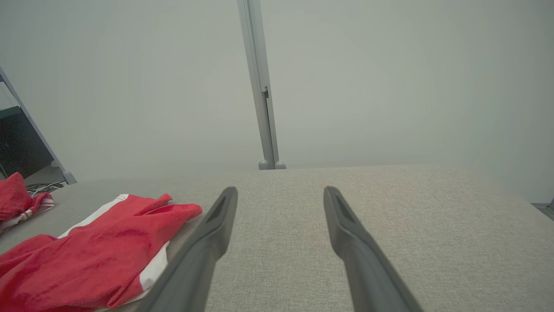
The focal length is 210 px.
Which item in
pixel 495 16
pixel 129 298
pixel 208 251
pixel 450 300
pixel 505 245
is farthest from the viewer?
pixel 495 16

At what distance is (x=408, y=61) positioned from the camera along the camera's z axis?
1.849ft

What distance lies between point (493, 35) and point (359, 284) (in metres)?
0.772

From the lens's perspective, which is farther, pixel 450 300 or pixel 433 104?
pixel 433 104

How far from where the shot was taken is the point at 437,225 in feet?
0.938

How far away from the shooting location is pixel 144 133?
81.9cm

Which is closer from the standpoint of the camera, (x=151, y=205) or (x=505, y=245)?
(x=505, y=245)

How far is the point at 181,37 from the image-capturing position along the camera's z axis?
2.072 feet

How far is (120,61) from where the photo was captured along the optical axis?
692 millimetres

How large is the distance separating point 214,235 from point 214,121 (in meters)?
0.737

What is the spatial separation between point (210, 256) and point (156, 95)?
0.827m

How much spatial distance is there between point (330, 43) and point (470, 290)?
59.5 cm

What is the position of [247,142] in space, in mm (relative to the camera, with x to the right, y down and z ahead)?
(-107, -113, 783)

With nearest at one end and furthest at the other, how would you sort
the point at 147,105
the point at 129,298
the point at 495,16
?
the point at 129,298, the point at 495,16, the point at 147,105

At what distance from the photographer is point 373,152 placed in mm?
711

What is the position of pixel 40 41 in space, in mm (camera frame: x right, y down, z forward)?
(-813, -453, 684)

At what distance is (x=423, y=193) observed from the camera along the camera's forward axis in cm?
35.1

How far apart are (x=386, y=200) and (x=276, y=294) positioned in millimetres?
227

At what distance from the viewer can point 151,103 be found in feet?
2.469

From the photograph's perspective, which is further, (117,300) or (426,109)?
(426,109)

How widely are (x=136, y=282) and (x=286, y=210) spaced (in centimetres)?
21.0

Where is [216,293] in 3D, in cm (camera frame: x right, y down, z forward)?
(-6.7, 13.3, 23.5)

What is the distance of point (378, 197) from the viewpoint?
352mm
